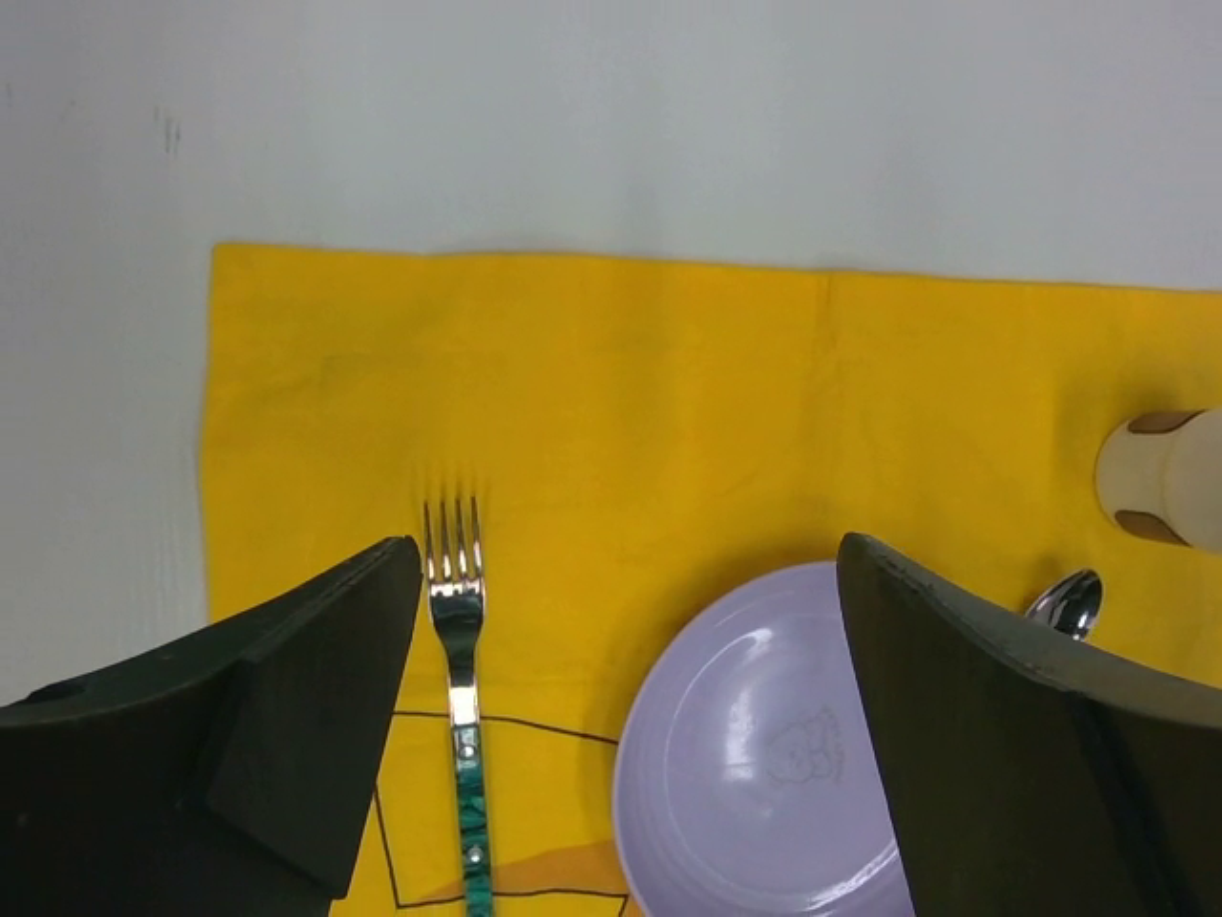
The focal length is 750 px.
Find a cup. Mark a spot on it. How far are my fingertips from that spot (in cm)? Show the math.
Where the fingertips would meet: at (625, 556), depth ≈ 14.9 cm
Cup: at (1159, 463), depth ≈ 35.8 cm
Ahead = object depth - fingertip depth = 35.8 - 14.9 = 20.9 cm
Right of the fingertips ≈ 26.1 cm
Down from the fingertips ≈ -1.7 cm
Distance = sqrt(ahead^2 + right^2 + down^2) = sqrt(20.9^2 + 26.1^2 + (-1.7)^2) = 33.5 cm
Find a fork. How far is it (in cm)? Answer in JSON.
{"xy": [455, 593], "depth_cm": 32.4}
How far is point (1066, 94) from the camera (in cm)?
38.0
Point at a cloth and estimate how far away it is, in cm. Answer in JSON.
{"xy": [669, 434], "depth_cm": 34.2}
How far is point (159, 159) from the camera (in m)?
0.29
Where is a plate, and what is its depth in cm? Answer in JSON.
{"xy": [749, 788], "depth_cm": 35.4}
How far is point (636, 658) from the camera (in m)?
0.34
